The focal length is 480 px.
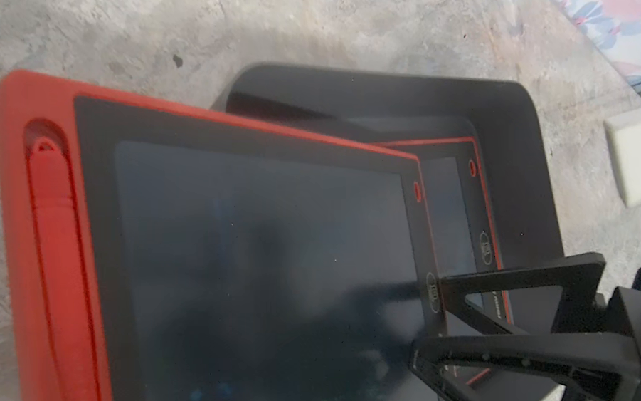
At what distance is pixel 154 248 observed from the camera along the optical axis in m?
0.11

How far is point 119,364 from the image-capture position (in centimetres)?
9.8

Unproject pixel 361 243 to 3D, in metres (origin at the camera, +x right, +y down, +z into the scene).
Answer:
(0.016, 0.018, 0.206)

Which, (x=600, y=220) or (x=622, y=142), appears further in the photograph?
(x=600, y=220)

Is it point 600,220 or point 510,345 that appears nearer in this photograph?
point 510,345

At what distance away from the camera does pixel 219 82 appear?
219 mm

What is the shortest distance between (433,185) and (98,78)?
0.612 ft

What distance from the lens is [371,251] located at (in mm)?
210

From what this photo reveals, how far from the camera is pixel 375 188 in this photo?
0.744 feet

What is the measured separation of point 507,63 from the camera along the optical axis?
44.0 cm

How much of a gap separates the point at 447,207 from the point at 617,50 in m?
0.52

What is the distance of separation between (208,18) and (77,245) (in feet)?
0.50

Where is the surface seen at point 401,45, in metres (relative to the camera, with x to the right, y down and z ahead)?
(0.050, -0.093, 0.328)

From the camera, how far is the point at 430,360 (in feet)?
0.70

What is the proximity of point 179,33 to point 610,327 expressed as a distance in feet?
0.72

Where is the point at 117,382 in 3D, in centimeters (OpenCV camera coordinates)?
(-4.4, 3.7, 9.6)

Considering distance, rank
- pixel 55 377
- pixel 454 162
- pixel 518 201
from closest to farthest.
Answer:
1. pixel 55 377
2. pixel 454 162
3. pixel 518 201

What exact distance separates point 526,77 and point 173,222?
1.380 ft

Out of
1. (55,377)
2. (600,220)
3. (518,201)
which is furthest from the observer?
(600,220)

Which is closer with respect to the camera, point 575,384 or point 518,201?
point 575,384

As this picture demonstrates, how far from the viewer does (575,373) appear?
181mm

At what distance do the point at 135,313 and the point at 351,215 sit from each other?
0.12 m

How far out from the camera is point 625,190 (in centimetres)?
19.1
